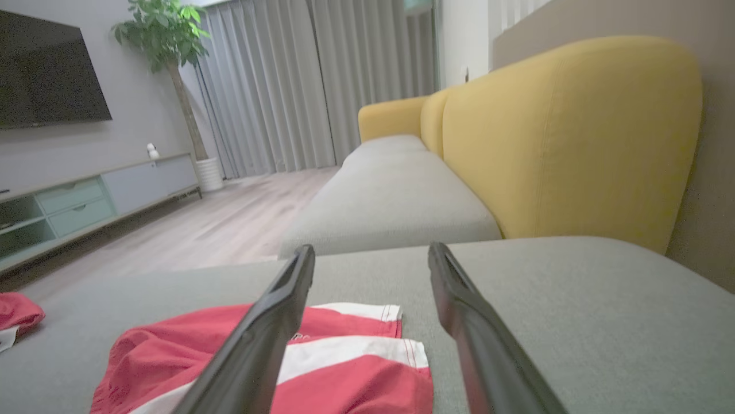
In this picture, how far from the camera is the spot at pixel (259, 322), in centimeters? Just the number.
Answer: 7.5
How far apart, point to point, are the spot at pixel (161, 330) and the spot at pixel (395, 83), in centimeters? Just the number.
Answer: 378.7
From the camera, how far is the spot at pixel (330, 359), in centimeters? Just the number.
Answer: 24.1
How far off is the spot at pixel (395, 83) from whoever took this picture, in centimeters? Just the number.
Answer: 350.4
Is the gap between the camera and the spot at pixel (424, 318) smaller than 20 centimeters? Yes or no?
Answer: no
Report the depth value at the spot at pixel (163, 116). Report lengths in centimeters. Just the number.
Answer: 303.3
